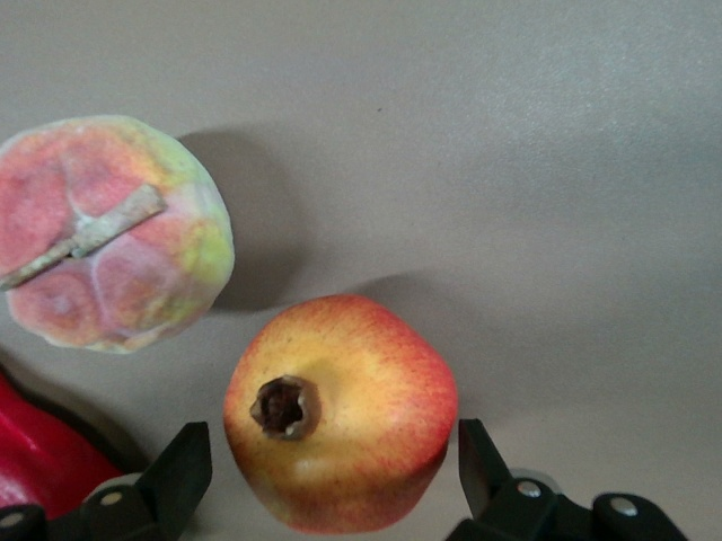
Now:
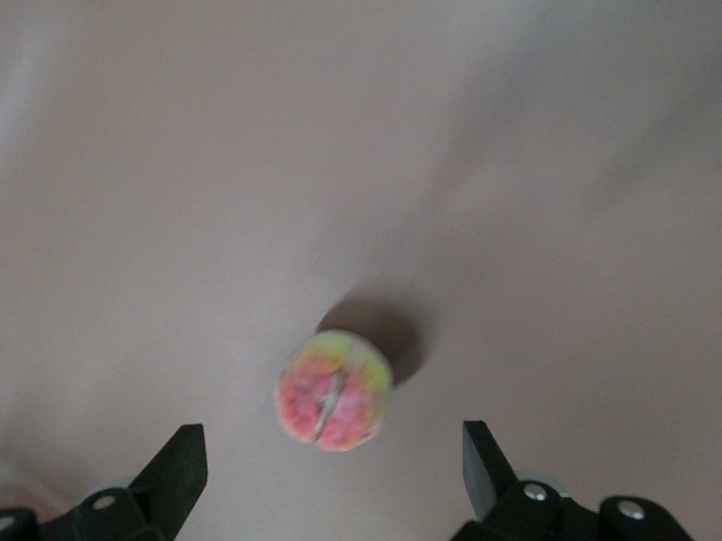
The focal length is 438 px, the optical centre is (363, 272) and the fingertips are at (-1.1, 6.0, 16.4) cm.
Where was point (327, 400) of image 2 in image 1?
[93, 228]
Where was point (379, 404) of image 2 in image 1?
[181, 300]
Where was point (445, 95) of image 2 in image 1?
out of view
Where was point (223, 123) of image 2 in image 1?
out of view
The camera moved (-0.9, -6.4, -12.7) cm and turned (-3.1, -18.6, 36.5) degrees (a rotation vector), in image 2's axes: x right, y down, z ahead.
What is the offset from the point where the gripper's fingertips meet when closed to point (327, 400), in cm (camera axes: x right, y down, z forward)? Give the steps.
Same point in image 1: (93, 228)
Lens distortion: small
Without the rotation = (93, 228) rotated by (3.1, 18.6, -36.5) degrees = (270, 320)
Shift in y = 320 - 400 = -80 px
Pixels from centre = 320 - 272 = 48 px
Depth = (focal length · move down - pixels from centre · move ahead) / shift = (438 · (-6.4) - 48 · (-12.7)) / (-80) = (-2803.2 - (-609.6)) / (-80) = -2193.6 / (-80) = 27.4 cm
Right of the camera = (x - centre x) · depth / focal length = (327 - 363) · 27.4 / 438 = -2.3 cm
Down from the camera = (y - centre y) · depth / focal length = (400 - 272) · 27.4 / 438 = 8.0 cm
Offset = (right, down, depth) - fingertips = (-2.3, 8.0, 27.4) - (-1.1, 6.0, 16.4) = (-1.2, 2.0, 11.0) cm
If I closed now, would that point be between the fingertips? no
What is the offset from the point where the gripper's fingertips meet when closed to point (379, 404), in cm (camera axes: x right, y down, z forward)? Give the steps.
Same point in image 1: (181, 300)
Lens distortion: small
Without the rotation = (181, 300) rotated by (3.1, 18.6, -36.5) degrees = (365, 330)
Shift in y = 330 - 404 = -74 px
Pixels from centre = 330 - 272 = 58 px
Depth = (focal length · move down - pixels from centre · move ahead) / shift = (438 · (-6.4) - 58 · (-12.7)) / (-74) = (-2803.2 - (-736.6)) / (-74) = -2066.6 / (-74) = 27.9 cm
Right of the camera = (x - centre x) · depth / focal length = (379 - 363) · 27.9 / 438 = 1.0 cm
Down from the camera = (y - centre y) · depth / focal length = (404 - 272) · 27.9 / 438 = 8.4 cm
Offset = (right, down, depth) - fingertips = (1.0, 8.4, 27.9) - (-1.1, 6.0, 16.4) = (2.1, 2.4, 11.5) cm
If I closed now, would that point be between the fingertips? no
